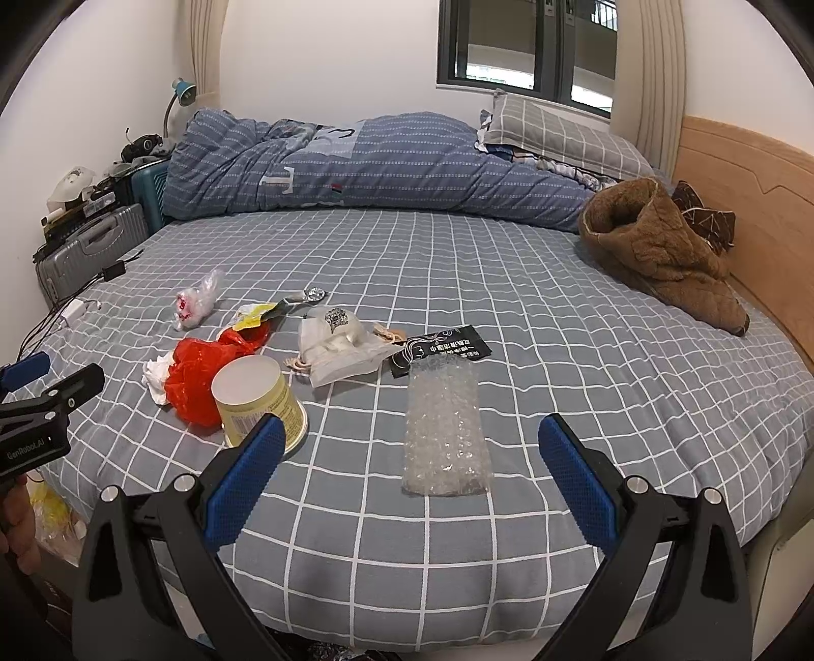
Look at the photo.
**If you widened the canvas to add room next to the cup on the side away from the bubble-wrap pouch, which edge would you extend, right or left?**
left

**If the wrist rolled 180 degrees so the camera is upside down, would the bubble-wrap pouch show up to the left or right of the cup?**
left

